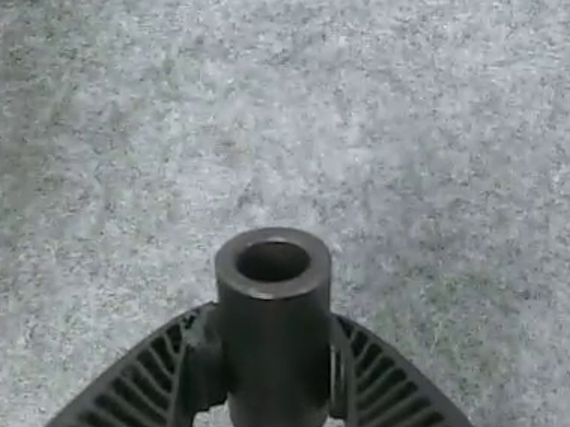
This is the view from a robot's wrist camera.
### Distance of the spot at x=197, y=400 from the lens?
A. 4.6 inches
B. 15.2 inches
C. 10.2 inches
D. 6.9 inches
A

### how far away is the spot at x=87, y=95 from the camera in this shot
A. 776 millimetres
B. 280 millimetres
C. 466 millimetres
B

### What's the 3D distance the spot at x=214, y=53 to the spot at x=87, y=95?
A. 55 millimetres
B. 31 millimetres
A

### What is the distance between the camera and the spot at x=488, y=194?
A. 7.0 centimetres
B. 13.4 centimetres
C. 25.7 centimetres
C

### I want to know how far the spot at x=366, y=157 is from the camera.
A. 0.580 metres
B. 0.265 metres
B

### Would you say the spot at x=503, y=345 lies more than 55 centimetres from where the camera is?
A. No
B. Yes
A

